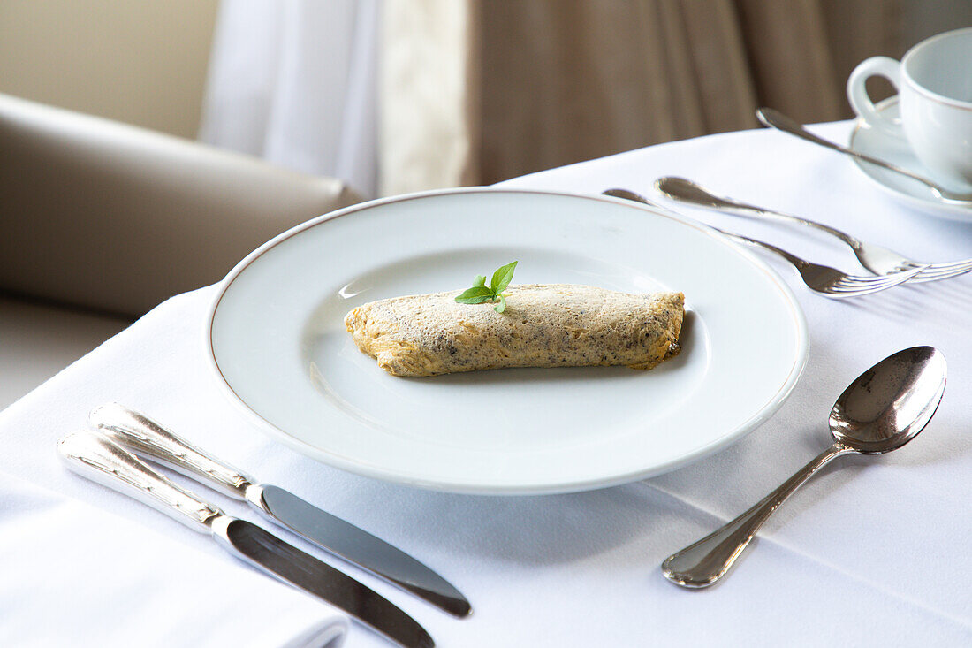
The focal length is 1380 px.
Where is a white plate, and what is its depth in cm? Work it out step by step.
Location: (503, 407)
Opposite edges: (211, 339), (804, 349)
Size in pixels = √((804 − 211)² + (349 − 339)²) = 593 px
Physical size ≈ 28.1 cm
Distance = focal length × physical size ÷ size in pixels = 1380 × 28.1 ÷ 593 = 65.4 cm
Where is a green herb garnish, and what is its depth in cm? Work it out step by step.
Location: (491, 289)
Opposite edges: (459, 302), (518, 262)
Size in pixels = √((518 − 459)² + (302 − 262)²) = 71 px
Physical size ≈ 3.4 cm
Distance = focal length × physical size ÷ size in pixels = 1380 × 3.4 ÷ 71 = 66.1 cm
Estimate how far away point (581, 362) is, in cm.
65.4
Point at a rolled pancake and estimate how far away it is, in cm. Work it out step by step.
Location: (519, 331)
Opposite edges: (353, 334), (679, 325)
Size in pixels = √((679 − 353)² + (334 − 325)²) = 326 px
Physical size ≈ 15.5 cm
Distance = focal length × physical size ÷ size in pixels = 1380 × 15.5 ÷ 326 = 65.6 cm
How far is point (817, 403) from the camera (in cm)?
65.5
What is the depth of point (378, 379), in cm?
65.1
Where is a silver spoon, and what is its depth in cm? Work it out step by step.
Location: (853, 432)
Opposite edges: (673, 582), (944, 356)
Size in pixels = √((944 − 673)² + (582 − 356)²) = 353 px
Physical size ≈ 16.2 cm
Distance = focal length × physical size ÷ size in pixels = 1380 × 16.2 ÷ 353 = 63.3 cm
